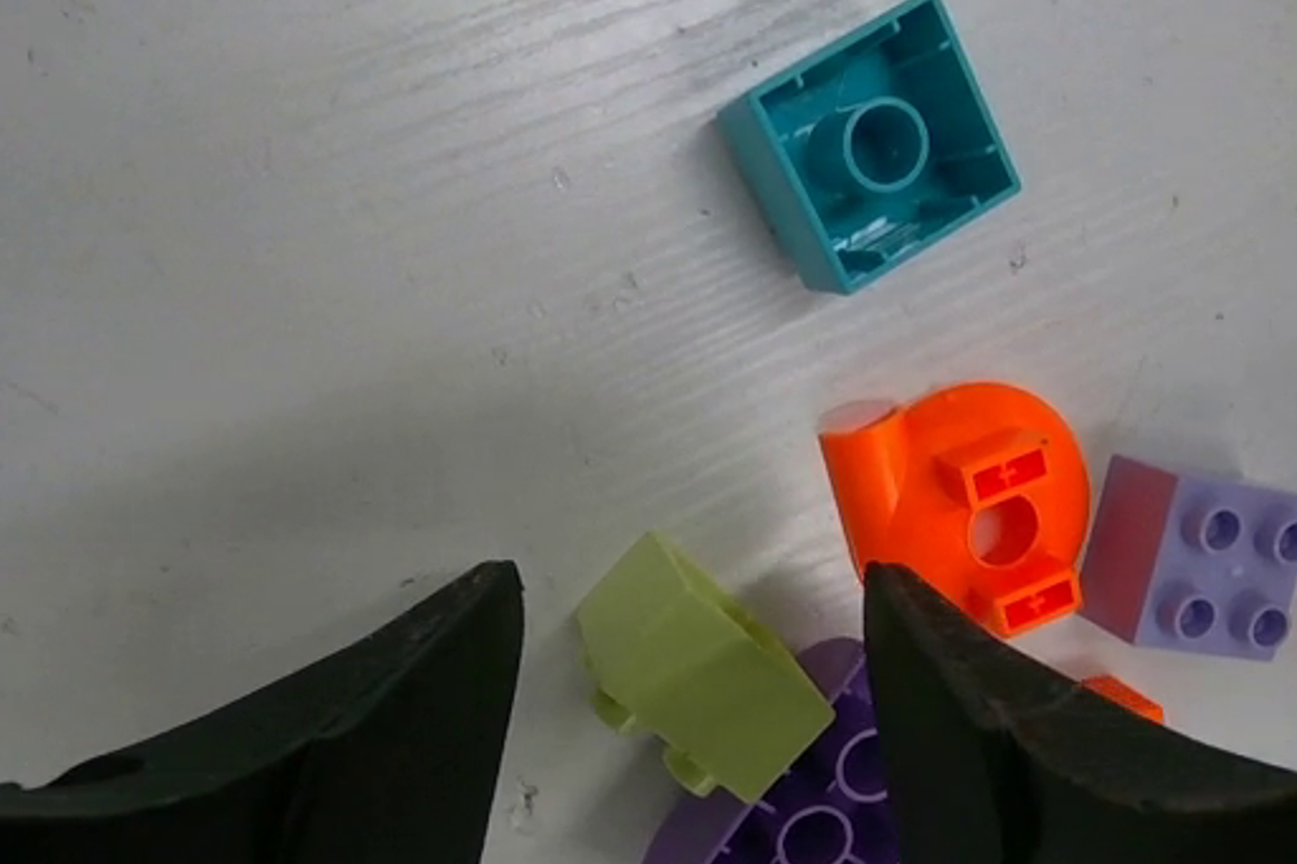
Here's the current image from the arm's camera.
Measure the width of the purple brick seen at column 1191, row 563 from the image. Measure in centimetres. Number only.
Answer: 3.6
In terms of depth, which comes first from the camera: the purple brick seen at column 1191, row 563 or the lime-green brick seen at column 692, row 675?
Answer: lime-green brick
